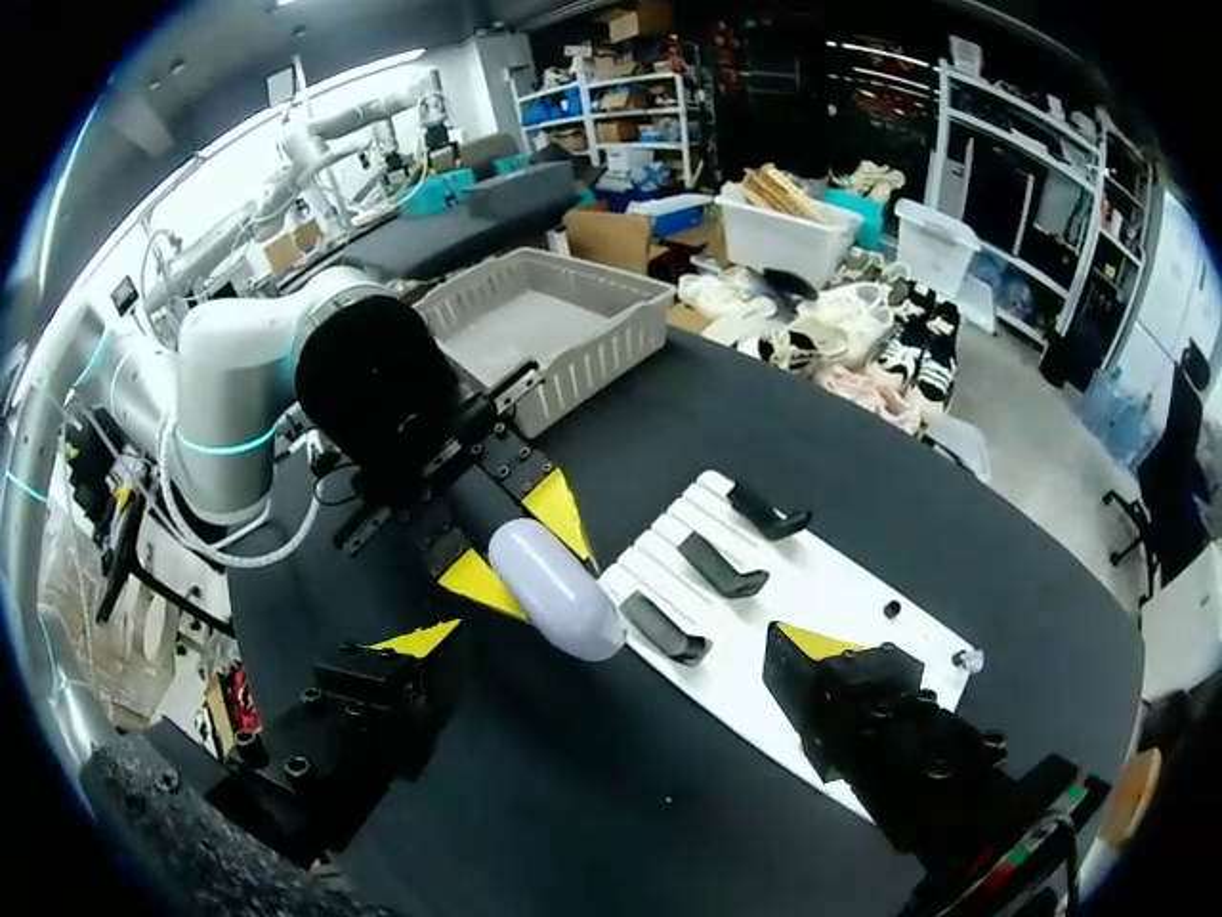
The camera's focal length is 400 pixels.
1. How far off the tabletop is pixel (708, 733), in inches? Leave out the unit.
0.0
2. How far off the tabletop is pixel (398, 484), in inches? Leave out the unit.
6.8
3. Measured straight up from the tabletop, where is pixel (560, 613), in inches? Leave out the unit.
7.4
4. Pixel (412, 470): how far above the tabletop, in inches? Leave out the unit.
6.8
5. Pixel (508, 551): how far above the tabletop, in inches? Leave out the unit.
7.4
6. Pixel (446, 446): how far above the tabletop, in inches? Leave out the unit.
6.8
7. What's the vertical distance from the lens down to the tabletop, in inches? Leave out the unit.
11.5
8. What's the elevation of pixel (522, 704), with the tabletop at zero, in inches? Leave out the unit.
0.0
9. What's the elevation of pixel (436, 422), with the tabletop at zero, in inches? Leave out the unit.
7.1
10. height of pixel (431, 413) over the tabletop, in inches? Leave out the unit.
7.2
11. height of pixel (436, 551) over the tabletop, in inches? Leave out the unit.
6.7
